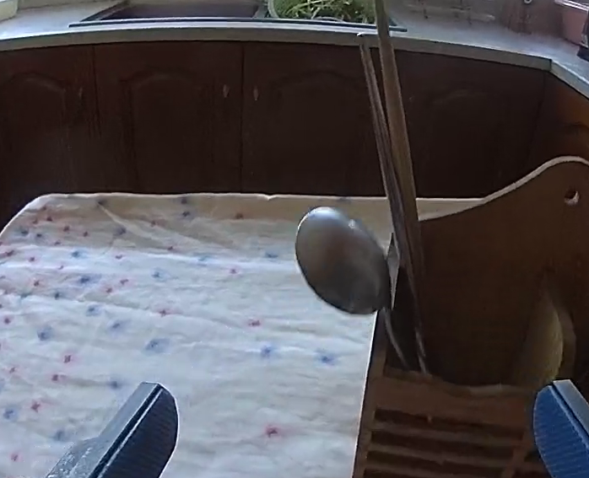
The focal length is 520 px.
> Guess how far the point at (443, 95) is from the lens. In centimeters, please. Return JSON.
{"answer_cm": 114.9}
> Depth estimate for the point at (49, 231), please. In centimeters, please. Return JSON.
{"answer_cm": 45.2}
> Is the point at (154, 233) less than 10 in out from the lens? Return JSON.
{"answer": false}
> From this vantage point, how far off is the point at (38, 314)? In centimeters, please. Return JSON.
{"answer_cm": 36.7}
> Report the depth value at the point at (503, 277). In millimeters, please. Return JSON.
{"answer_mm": 219}
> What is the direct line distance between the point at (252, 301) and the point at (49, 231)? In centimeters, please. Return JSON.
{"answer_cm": 21.6}
